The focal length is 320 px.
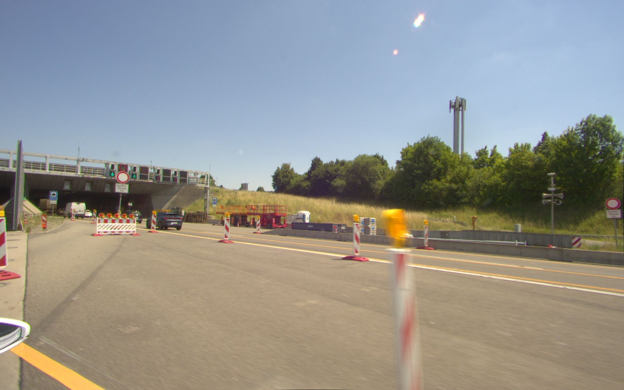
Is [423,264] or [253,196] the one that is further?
[253,196]

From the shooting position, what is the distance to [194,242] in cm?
1649

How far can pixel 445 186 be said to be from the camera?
4693 cm

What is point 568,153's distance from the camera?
119 ft

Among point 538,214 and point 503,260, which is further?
point 538,214

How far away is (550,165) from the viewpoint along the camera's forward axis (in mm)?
38135

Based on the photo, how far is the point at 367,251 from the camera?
15.1 m

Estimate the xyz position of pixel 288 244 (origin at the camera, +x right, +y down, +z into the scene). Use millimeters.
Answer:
(-1332, 2289, 17543)

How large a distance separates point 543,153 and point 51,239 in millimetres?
47683

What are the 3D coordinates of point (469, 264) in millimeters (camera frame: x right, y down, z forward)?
(5843, 2246, 11842)

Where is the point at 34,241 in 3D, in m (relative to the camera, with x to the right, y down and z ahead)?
(-12.40, 1.73, 14.24)

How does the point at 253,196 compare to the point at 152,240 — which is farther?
the point at 253,196

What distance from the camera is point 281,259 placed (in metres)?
11.2

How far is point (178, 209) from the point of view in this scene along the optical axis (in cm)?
6064

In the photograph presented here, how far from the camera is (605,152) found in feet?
110

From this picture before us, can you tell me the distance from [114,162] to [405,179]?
47.2 metres

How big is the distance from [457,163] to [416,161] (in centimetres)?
666

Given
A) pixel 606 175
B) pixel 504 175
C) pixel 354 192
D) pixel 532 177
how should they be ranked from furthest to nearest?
pixel 354 192 > pixel 504 175 > pixel 532 177 > pixel 606 175

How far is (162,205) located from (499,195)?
67.9 metres

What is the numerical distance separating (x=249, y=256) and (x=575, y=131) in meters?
41.3

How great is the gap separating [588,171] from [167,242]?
139 ft

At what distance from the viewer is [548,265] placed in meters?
12.4

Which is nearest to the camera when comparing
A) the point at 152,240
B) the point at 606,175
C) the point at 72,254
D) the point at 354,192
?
the point at 72,254
